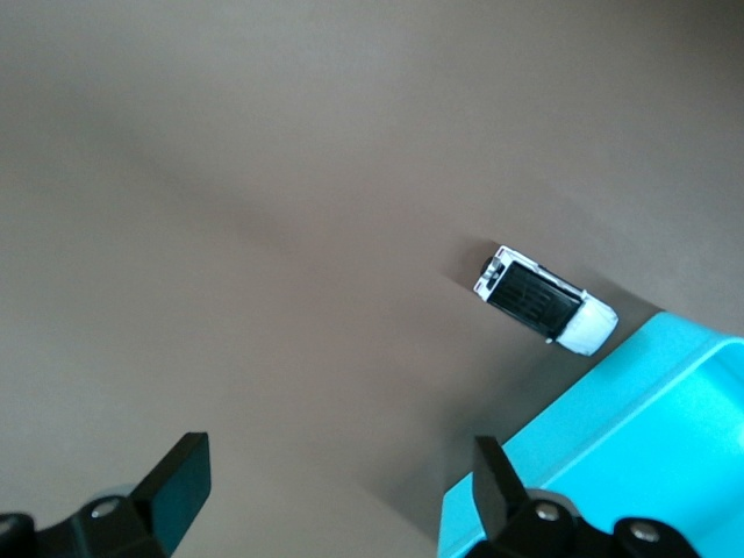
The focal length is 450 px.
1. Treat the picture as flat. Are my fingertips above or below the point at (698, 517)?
above
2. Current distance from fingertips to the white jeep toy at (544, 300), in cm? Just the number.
25.3
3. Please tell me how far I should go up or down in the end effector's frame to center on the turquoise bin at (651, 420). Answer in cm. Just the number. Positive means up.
-9.4
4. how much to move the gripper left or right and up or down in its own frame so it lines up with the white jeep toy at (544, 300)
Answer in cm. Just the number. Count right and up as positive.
15.0, 2.0
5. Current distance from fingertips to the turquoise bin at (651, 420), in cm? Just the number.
36.3
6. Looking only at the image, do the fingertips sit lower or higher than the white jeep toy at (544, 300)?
lower
